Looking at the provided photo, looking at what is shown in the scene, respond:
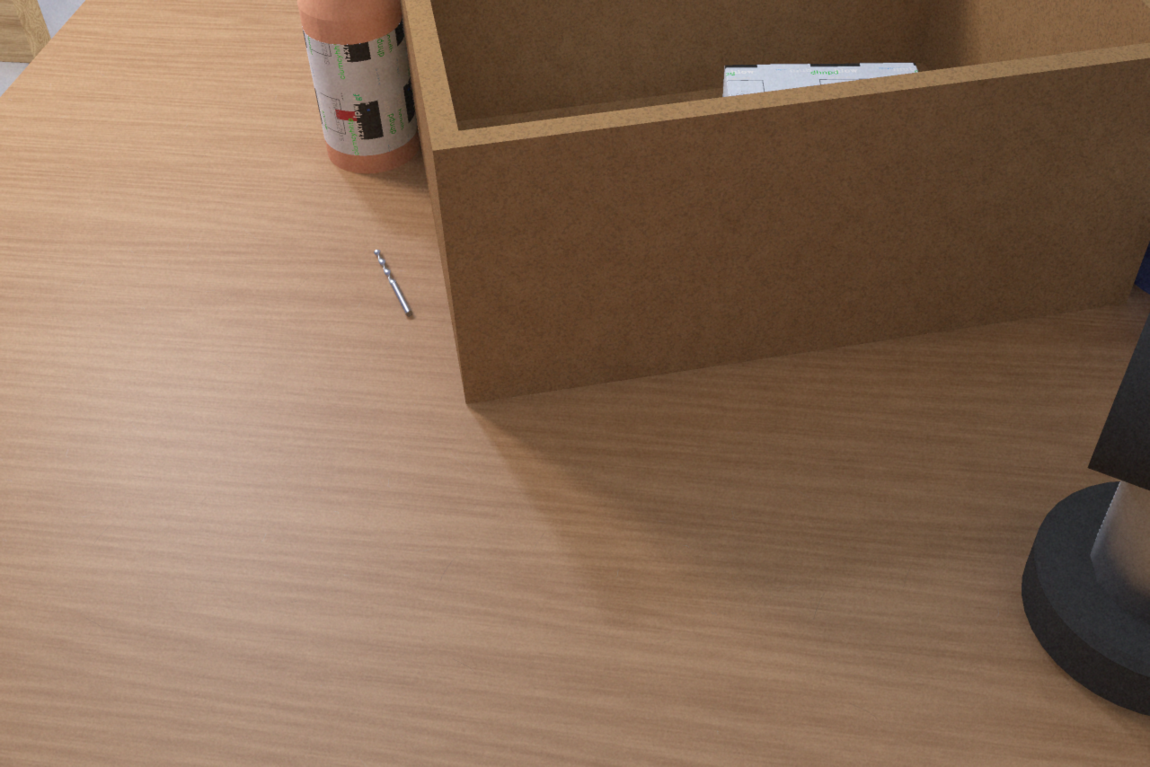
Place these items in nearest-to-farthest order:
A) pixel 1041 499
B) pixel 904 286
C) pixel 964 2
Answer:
pixel 1041 499
pixel 904 286
pixel 964 2

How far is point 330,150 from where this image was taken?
86.4 cm

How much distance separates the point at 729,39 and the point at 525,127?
0.36m

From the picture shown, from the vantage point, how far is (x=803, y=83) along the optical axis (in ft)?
2.64

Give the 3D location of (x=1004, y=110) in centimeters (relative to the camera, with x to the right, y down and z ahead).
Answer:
(21.7, -13.8, 62.3)

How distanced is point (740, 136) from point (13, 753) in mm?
442

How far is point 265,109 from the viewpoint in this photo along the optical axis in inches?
36.40

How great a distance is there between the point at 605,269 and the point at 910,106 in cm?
17.3

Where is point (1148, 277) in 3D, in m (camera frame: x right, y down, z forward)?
(0.345, -0.064, 0.740)

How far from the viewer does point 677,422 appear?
0.68m

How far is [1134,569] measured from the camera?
528 mm

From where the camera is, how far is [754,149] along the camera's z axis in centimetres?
61.0

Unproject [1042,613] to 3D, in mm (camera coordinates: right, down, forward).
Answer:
(214, 105, 562)

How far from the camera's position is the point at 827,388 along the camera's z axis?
0.70 m

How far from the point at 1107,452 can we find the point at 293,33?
751 mm

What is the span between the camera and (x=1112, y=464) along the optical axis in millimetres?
485

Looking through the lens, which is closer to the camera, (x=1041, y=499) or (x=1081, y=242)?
(x=1041, y=499)

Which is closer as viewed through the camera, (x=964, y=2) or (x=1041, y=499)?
(x=1041, y=499)

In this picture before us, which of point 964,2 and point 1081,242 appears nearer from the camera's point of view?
point 1081,242

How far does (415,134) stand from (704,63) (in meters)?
0.22

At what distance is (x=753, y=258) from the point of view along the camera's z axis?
66.0cm

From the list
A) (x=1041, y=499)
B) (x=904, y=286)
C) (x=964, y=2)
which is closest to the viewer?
(x=1041, y=499)

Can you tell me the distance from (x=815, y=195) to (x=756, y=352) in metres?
0.11
